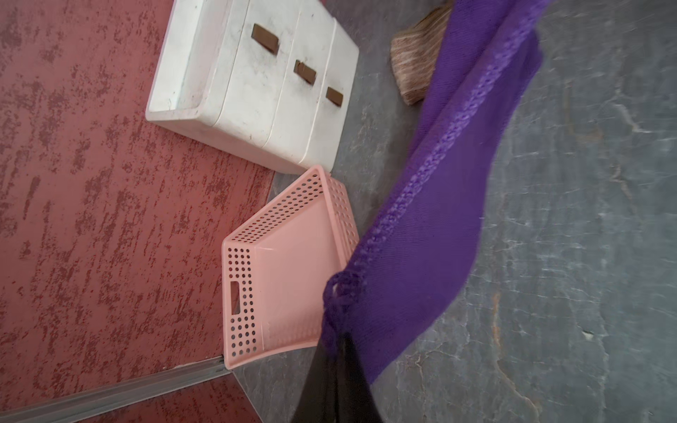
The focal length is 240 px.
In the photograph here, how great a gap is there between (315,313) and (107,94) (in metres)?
0.503

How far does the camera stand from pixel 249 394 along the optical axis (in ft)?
1.726

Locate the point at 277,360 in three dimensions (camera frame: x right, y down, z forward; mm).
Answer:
(-123, 291, 490)

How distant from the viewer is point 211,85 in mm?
309

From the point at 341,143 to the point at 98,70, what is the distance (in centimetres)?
41.8

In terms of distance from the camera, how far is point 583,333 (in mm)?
228

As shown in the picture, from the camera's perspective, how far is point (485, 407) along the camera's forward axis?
26.6cm

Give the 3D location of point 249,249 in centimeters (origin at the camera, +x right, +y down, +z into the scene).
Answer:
(-21.8, 9.4, 59.5)

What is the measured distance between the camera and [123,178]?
43.3 centimetres

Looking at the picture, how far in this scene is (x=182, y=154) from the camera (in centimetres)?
49.0

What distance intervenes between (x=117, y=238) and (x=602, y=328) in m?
0.700

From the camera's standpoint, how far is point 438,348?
1.005ft

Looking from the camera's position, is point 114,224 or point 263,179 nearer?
point 114,224

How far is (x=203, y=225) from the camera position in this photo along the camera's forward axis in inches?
21.67

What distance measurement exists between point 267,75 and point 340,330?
0.371 metres

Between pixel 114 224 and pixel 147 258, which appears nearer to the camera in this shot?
pixel 114 224

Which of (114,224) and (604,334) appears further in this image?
(114,224)
